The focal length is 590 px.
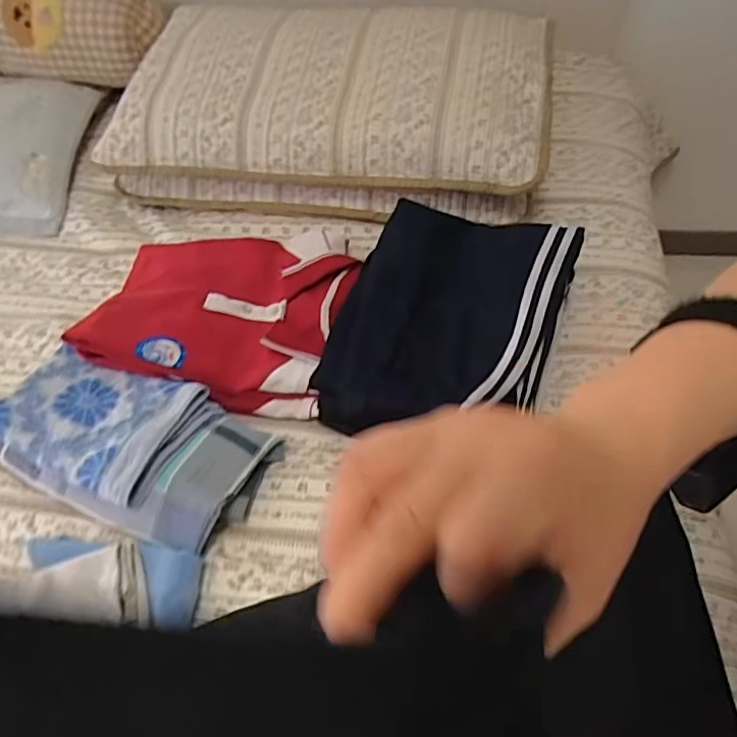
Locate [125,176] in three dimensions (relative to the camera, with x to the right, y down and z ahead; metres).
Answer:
(-0.395, -0.309, 0.980)

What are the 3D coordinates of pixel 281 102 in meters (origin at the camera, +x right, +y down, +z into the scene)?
(-0.127, -0.387, 0.896)

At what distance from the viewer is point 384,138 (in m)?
0.86

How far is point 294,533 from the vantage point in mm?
623

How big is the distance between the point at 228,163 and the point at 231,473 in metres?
0.50

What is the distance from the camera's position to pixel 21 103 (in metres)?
1.09

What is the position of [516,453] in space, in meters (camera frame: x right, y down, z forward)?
(0.043, 0.025, 0.173)

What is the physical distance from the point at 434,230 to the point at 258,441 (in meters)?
0.35

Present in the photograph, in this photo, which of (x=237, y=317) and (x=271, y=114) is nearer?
(x=237, y=317)

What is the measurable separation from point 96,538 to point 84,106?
0.83m

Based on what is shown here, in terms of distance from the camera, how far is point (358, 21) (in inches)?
38.30

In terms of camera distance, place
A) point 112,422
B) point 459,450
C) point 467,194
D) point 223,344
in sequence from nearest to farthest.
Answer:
point 459,450, point 112,422, point 223,344, point 467,194

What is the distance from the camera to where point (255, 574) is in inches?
23.50

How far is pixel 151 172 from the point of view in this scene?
0.94 m

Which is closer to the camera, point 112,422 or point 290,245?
point 112,422

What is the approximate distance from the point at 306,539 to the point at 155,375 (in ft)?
0.91

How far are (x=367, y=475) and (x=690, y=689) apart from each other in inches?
19.99

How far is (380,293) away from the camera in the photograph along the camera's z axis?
75.6 cm

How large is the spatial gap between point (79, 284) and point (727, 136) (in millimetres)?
1291

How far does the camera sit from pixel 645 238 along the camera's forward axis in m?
0.92

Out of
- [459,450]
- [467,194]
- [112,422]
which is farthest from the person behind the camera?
[467,194]

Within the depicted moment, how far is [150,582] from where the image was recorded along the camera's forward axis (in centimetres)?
55.4
